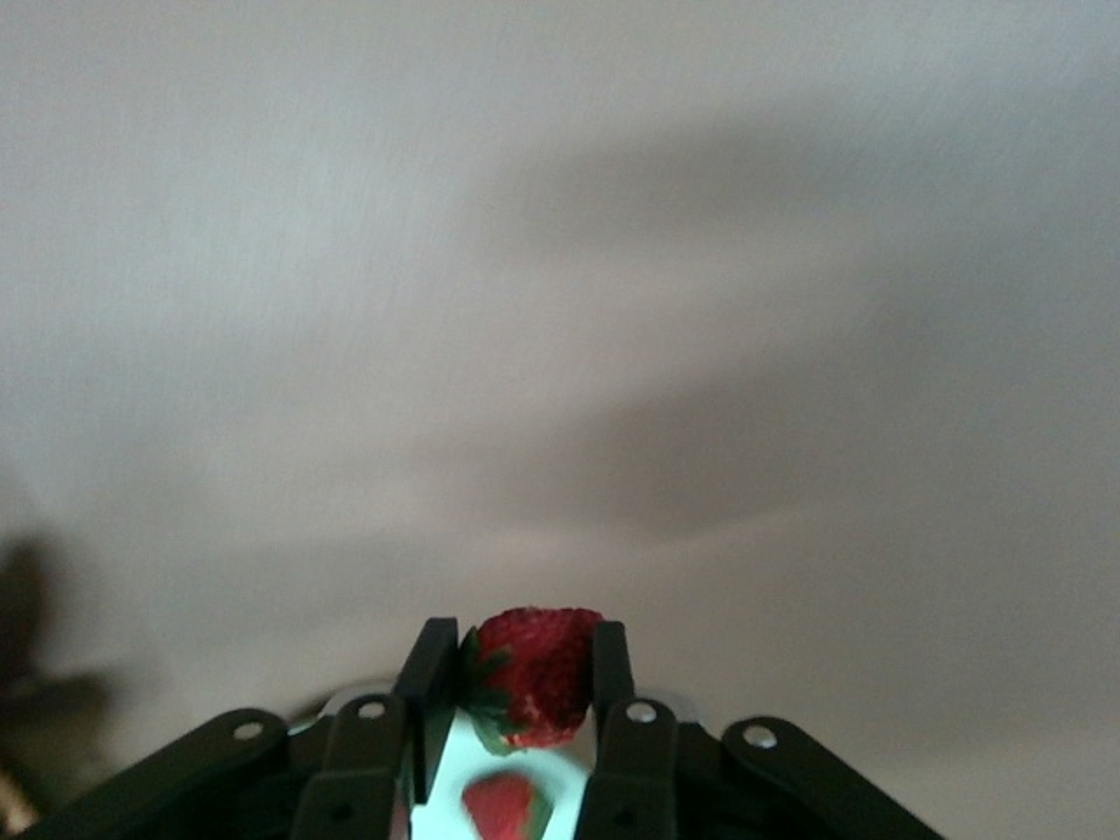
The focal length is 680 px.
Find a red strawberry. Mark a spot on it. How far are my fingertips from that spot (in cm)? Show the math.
Where the fingertips would meet: at (522, 684), depth: about 16.4 cm
Red strawberry: at (527, 660), depth: about 14.4 cm
Forward = object depth - fingertip depth = 14.4 - 16.4 = -2.0 cm
Right of the fingertips: about 0.2 cm
Down from the fingertips: about -1.3 cm
Distance = sqrt(forward^2 + right^2 + down^2) = sqrt((-2.0)^2 + 0.2^2 + (-1.3)^2) = 2.4 cm
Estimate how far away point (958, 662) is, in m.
0.270
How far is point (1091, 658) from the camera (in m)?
0.270
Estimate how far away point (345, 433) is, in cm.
24.0
